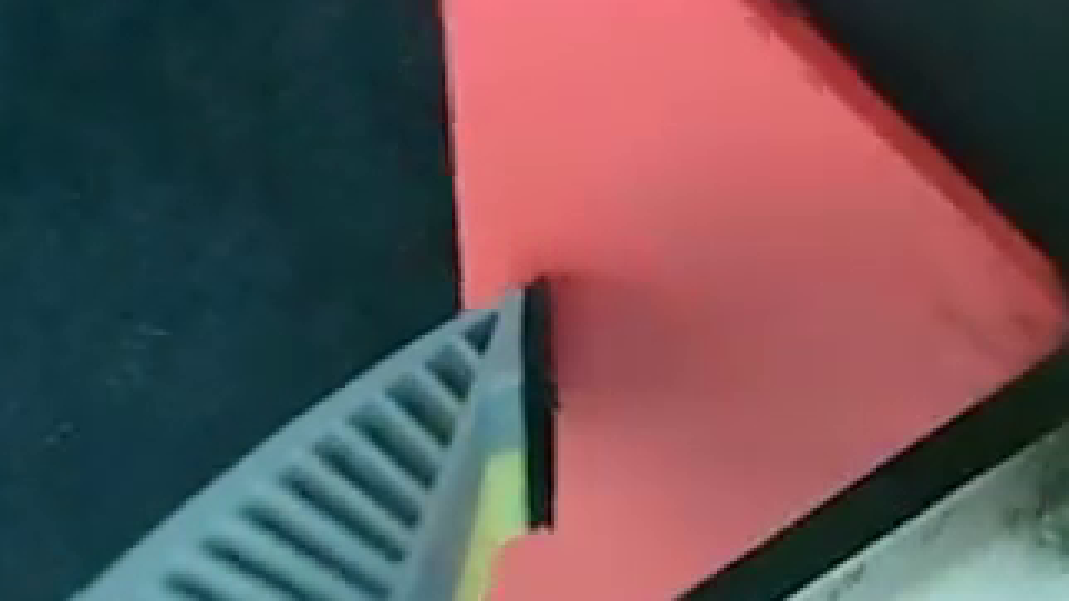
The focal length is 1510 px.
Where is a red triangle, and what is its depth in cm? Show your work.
Position in the image: (665, 190)
Endpoints: (455, 199), (948, 164)
Apparent size = sqrt((948 - 455)**2 + (199 - 164)**2) = 494 px
True size ~ 3.9 cm
Depth = focal length * true size / apparent size = 1510 * 3.9 / 494 = 11.9 cm
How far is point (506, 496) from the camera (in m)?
0.113
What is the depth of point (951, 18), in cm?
11.4
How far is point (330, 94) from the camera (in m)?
0.120
